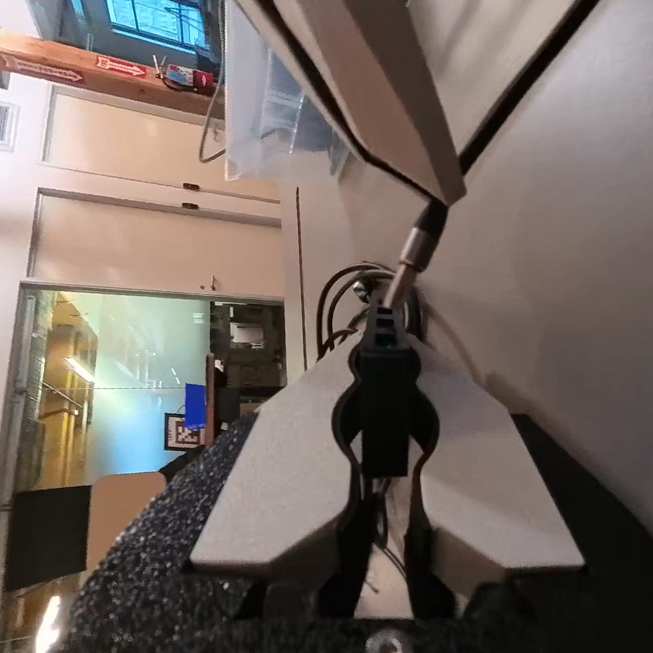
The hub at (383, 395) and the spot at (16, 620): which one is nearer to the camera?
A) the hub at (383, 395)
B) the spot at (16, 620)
A
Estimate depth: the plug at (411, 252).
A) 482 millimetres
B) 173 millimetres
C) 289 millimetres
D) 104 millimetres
D
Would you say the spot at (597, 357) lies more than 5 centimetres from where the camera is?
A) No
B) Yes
B
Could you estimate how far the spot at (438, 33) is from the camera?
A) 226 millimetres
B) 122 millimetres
A
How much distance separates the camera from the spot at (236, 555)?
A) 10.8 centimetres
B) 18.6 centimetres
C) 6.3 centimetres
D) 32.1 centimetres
C
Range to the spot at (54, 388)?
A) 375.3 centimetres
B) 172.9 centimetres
A
